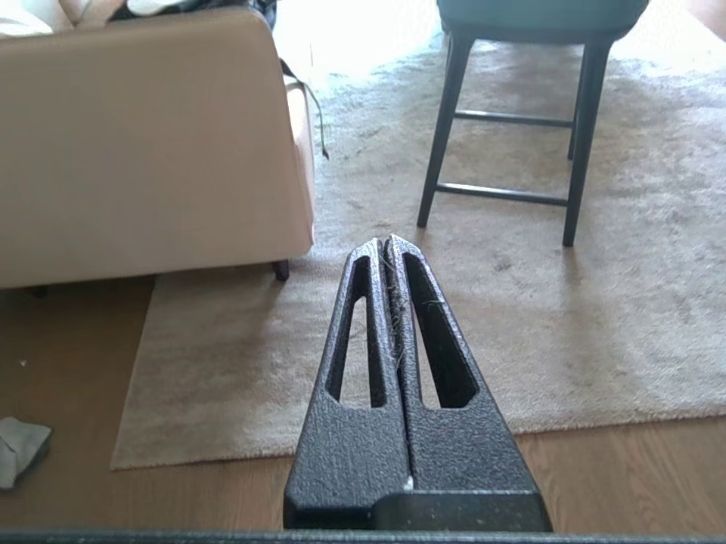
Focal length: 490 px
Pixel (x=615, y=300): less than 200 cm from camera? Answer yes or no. yes
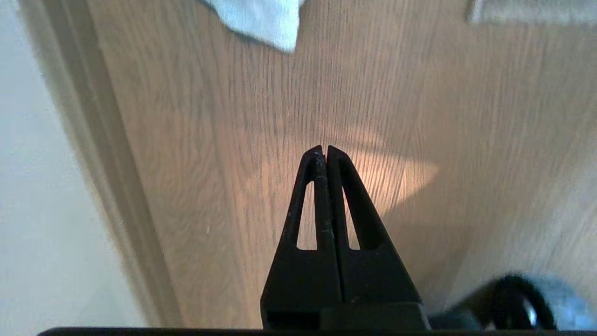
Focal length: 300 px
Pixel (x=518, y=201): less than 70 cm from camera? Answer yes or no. yes
